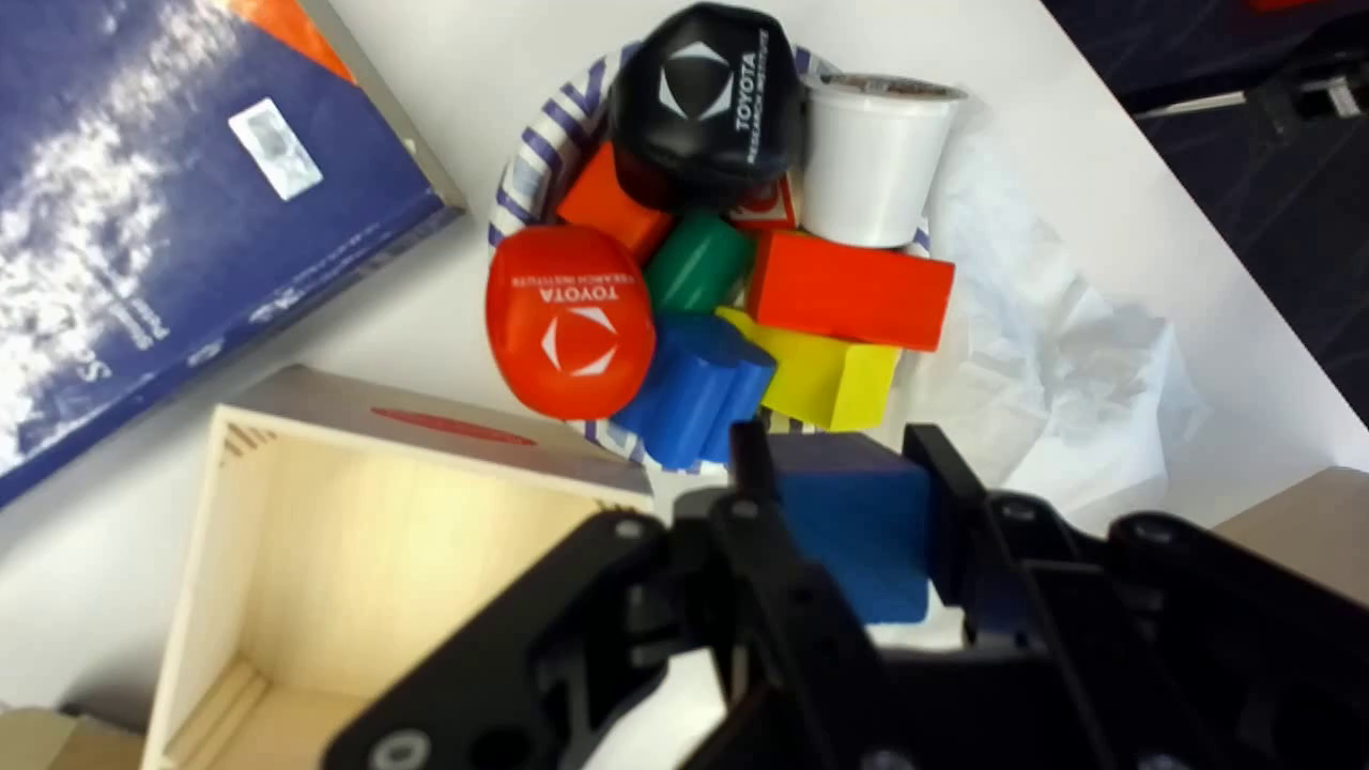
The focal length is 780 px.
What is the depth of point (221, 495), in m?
0.239
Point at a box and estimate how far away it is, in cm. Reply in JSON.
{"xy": [391, 495], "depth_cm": 30.0}
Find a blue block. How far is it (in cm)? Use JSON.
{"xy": [852, 490], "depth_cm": 14.7}
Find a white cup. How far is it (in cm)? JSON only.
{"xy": [881, 116], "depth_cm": 22.6}
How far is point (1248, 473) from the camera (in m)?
0.366
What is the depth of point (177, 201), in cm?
23.2
